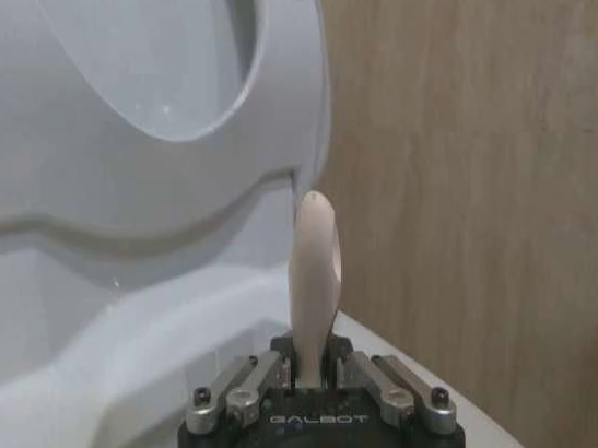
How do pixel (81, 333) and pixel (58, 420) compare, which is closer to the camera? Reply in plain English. Pixel (58, 420) is closest.
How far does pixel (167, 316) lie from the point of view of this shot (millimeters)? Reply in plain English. About 334 millimetres from the camera.
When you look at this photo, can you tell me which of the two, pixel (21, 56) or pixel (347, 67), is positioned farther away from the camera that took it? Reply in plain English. Pixel (347, 67) lies farther out.
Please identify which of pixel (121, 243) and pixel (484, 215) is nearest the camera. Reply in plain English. Pixel (121, 243) is closer.
